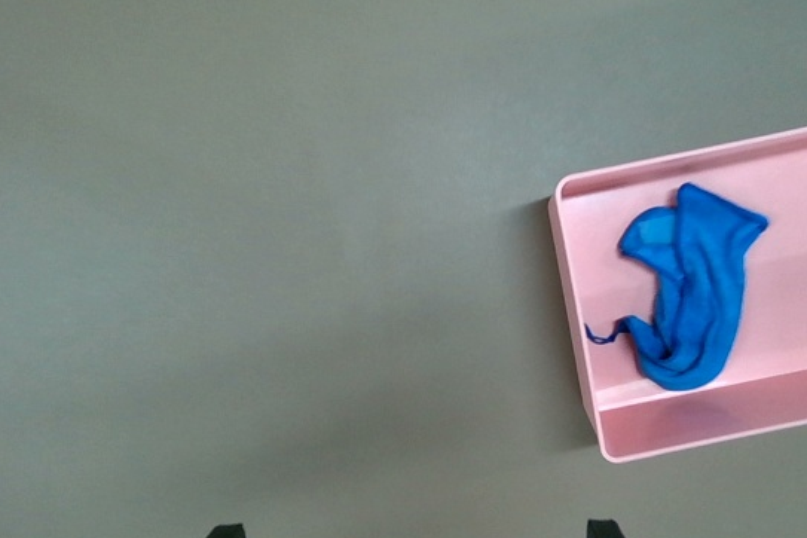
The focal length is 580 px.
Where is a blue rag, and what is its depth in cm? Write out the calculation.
Location: (694, 242)
Edges: (644, 373), (716, 195)
Span in the image = √((716 − 644)² + (373 − 195)²) = 192 px
Physical span ≈ 17.8 cm
Distance = focal length × physical span / span in the image = 580 × 17.8 / 192 = 53.8 cm
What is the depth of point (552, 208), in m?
0.493
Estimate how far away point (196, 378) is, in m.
0.571
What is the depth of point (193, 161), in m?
0.538
